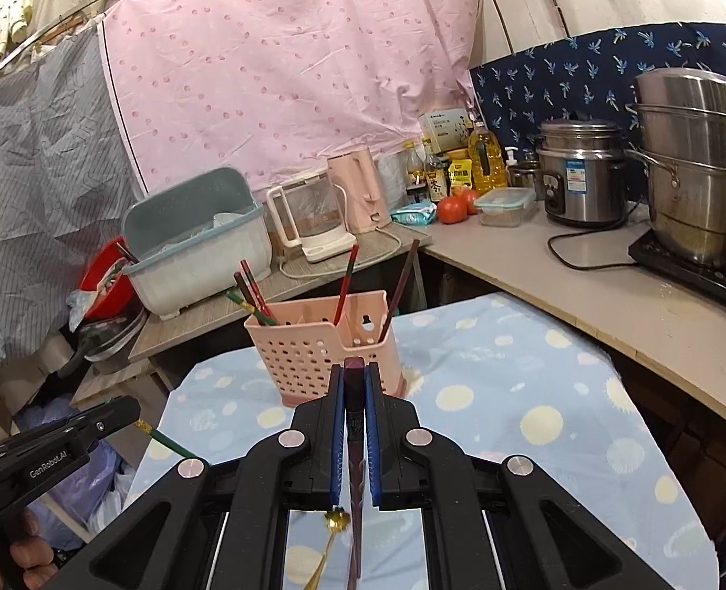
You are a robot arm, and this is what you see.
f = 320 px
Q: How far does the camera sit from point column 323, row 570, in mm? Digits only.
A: 228
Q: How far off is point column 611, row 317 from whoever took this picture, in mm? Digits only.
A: 386
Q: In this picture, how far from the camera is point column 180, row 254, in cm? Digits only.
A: 69.4
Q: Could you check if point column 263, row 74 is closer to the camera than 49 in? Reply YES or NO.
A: YES
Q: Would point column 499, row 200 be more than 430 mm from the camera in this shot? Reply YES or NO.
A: YES
